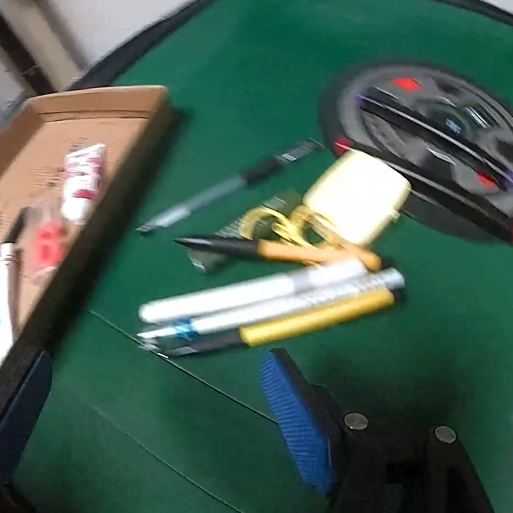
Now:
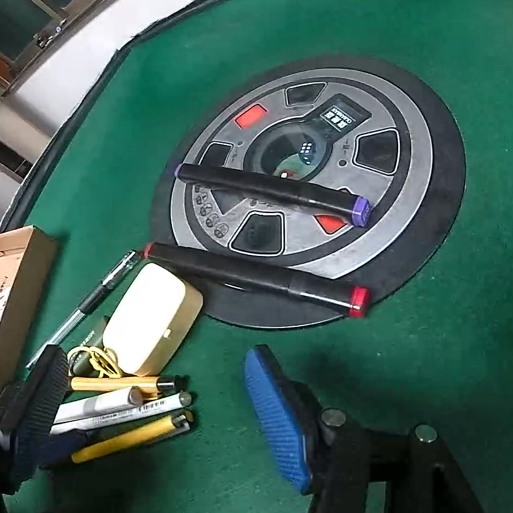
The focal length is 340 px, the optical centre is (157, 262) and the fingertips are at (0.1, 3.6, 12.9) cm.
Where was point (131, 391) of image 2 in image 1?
[359, 261]
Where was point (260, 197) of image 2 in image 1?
[438, 141]
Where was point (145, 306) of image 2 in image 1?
[369, 185]
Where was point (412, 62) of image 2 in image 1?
out of view
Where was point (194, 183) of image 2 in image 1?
[369, 110]
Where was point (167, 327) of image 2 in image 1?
[394, 207]
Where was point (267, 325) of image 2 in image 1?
[454, 232]
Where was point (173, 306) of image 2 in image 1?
[399, 191]
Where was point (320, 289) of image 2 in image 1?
[497, 217]
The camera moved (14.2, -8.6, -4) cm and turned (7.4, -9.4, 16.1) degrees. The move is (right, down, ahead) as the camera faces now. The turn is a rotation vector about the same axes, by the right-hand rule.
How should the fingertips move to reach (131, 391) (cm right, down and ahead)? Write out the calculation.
In image 1: (359, 261)
Lens distortion: too large to triangulate
Depth by eye: about 17.5 cm
Right of the camera: about -1.4 cm
Down from the camera: about 7.0 cm
Offset = (right, down, depth) - fingertips = (-1.4, 7.0, 17.5) - (0.1, 3.6, 12.9) = (-1.5, 3.4, 4.6) cm
Between the fingers? no
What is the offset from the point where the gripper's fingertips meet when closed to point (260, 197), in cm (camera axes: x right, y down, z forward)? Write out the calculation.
In image 1: (438, 141)
Lens distortion: too large to triangulate
Depth by eye: about 19.1 cm
Right of the camera: about 6.1 cm
Down from the camera: about -3.8 cm
Offset = (right, down, depth) - fingertips = (6.1, -3.8, 19.1) - (0.1, 3.6, 12.9) = (6.0, -7.4, 6.2) cm
Between the fingers? no
